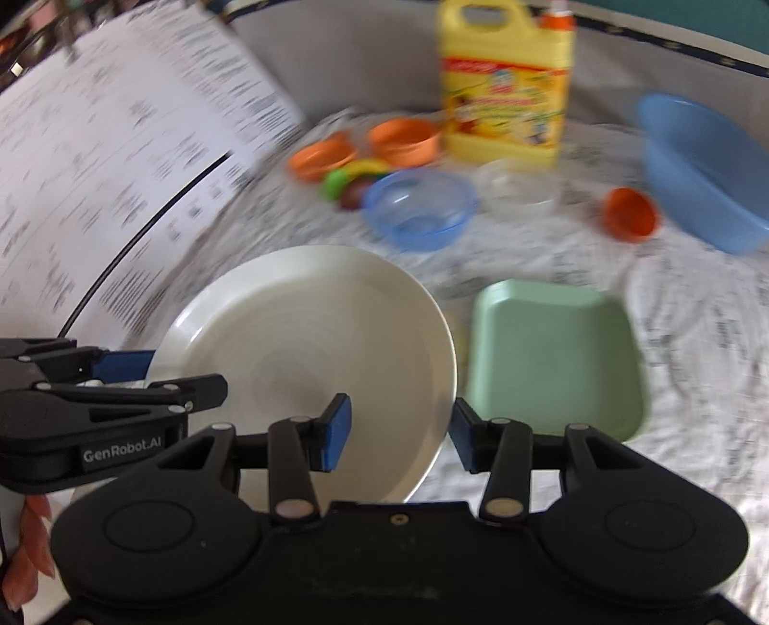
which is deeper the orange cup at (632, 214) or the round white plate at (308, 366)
The orange cup.
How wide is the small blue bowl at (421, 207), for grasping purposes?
11.1 centimeters.
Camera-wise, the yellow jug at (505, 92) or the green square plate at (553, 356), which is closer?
The green square plate.
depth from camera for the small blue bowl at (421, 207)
38.3 centimeters.
